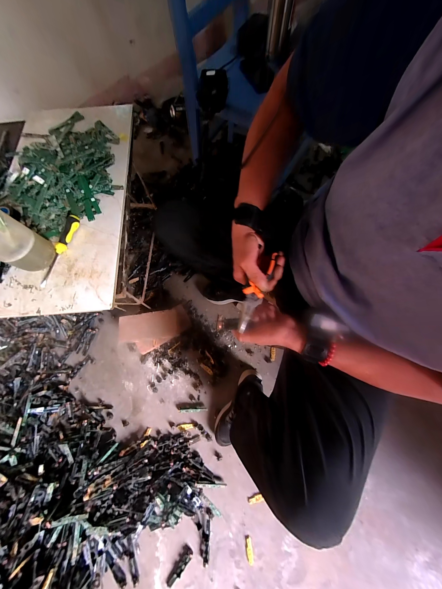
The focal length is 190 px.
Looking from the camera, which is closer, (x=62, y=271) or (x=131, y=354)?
(x=62, y=271)

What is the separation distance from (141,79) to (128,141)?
2.701ft

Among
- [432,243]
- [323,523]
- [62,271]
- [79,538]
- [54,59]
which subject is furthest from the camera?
[54,59]

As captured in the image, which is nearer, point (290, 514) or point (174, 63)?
point (290, 514)

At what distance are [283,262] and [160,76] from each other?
1.239 metres

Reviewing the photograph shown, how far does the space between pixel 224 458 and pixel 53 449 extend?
0.570m

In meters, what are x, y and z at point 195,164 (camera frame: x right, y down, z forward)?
(-0.105, -0.540, 0.784)

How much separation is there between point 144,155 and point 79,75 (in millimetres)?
400

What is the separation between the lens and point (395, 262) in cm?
22.7

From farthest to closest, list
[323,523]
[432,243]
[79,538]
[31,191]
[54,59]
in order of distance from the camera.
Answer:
[54,59] > [79,538] > [31,191] > [323,523] > [432,243]

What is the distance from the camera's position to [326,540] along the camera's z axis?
23.0 centimetres

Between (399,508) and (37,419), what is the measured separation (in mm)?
1174

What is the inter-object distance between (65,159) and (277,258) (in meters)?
0.512

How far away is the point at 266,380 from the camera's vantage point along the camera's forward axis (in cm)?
70.3

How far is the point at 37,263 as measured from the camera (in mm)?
365

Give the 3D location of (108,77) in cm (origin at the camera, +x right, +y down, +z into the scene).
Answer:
(-55.8, -107.4, 93.8)

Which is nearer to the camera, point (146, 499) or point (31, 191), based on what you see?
point (31, 191)

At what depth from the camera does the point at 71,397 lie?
0.691m

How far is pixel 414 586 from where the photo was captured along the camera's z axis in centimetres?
52.2

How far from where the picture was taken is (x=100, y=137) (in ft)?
1.522

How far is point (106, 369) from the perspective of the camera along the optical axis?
0.728m

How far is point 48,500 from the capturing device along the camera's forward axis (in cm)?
55.7

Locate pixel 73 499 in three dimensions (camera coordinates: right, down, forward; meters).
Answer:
(-0.433, 0.604, 0.558)
